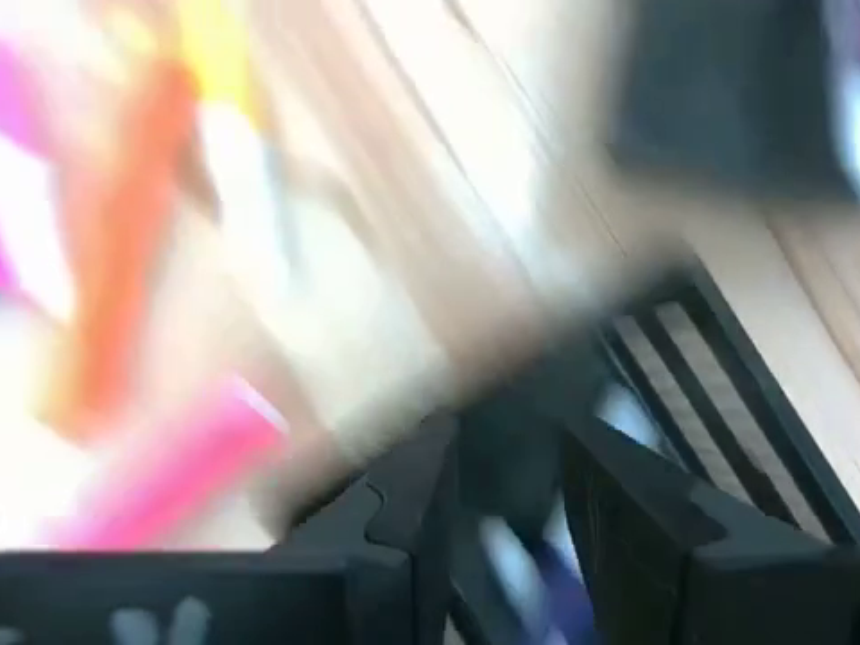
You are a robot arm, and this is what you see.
Query: how far to the pink marker at pixel (x=140, y=507) from gripper tips in each direction
Roughly is fine.
Result: left 10 cm, down 5 cm, forward 4 cm
Query: Looking down the gripper's axis, how far ahead of the tips is the orange highlighter at pixel (x=129, y=205)? Roughly is fine.
Result: 9 cm
Query: How far left/right must the TCP travel to sit in line with the orange highlighter at pixel (x=129, y=205)? Roughly is fine.
Result: left 11 cm
Query: vertical offset, wrist-cam image, gripper line to the orange highlighter at pixel (x=129, y=205)
Roughly is fine.
Result: up 3 cm
